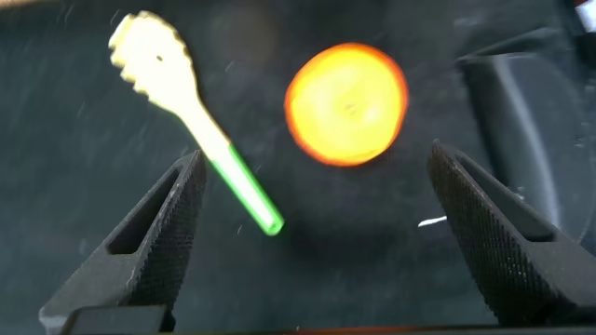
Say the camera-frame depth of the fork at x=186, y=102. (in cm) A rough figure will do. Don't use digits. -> Twenty-one centimetres
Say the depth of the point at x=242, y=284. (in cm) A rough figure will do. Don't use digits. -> Twenty-five centimetres
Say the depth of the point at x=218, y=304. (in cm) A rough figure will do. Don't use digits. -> Twenty-five centimetres
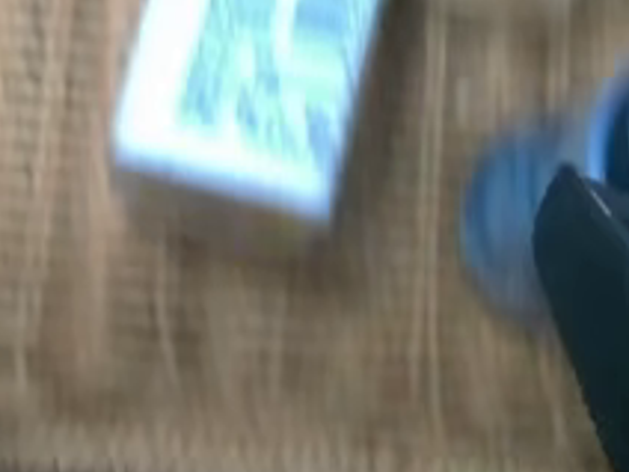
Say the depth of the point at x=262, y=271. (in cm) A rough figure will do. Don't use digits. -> Twenty-two centimetres
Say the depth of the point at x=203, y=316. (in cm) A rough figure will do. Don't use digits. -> Twenty-one centimetres
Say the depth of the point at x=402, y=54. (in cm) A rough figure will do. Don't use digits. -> Twenty-three centimetres
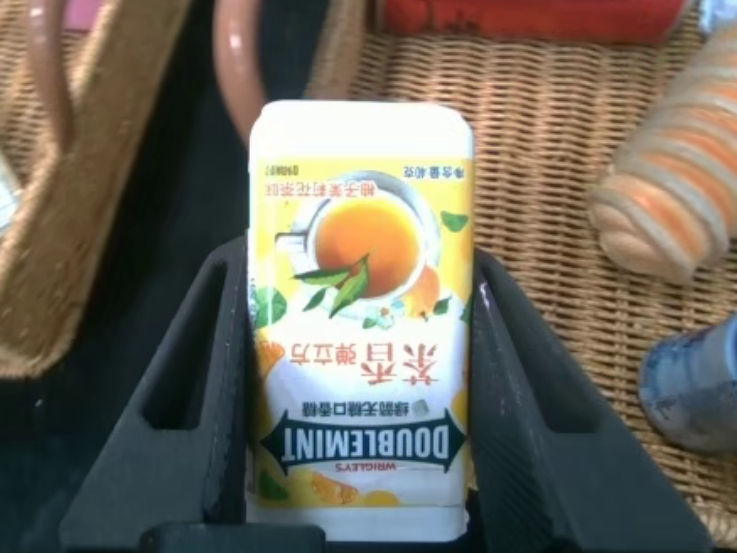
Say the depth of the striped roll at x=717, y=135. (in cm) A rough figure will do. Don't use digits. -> Twenty-five centimetres
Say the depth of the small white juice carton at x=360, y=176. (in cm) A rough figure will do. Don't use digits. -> Ten centimetres
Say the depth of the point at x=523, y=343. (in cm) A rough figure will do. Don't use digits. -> Ten centimetres
